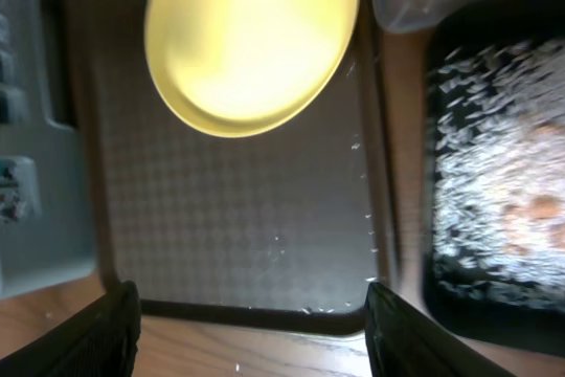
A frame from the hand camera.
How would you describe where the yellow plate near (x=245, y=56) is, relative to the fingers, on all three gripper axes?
left: 0.4 cm; up: 5.3 cm; forward: 23.3 cm
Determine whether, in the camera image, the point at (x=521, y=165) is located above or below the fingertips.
above
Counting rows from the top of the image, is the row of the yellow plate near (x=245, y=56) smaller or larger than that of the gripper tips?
smaller
